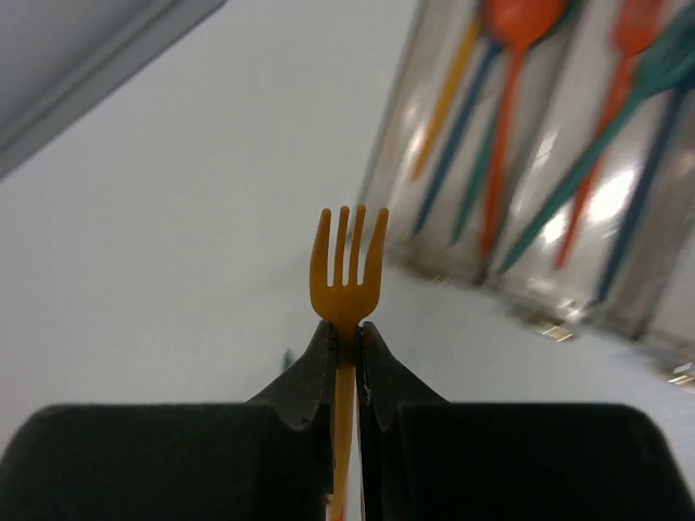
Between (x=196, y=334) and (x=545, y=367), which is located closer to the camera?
(x=545, y=367)

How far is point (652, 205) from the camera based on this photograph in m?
0.246

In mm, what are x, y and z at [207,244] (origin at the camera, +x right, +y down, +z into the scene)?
(-121, -16, 356)

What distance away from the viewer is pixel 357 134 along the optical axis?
0.305 metres

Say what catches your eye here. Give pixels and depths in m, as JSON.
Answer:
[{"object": "orange spoon", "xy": [512, 43], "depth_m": 0.260}, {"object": "containers", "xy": [456, 272], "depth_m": 0.289}, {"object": "orange fork", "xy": [346, 303], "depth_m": 0.140}]

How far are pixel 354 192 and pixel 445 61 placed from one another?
0.346ft

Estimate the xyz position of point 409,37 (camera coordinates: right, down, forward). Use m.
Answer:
(0.039, -0.153, 0.287)

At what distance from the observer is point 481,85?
0.887ft

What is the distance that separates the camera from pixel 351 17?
0.301 metres

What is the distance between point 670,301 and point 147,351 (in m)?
0.404

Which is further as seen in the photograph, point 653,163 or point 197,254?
point 197,254

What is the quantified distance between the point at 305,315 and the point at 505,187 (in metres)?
0.171

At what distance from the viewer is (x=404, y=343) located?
30.5 centimetres

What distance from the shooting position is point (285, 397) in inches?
3.21

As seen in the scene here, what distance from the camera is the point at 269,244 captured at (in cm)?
33.6

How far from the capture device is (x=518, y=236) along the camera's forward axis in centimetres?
27.2

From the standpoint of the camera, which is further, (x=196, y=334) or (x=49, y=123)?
(x=49, y=123)

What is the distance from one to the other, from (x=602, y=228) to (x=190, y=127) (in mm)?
316
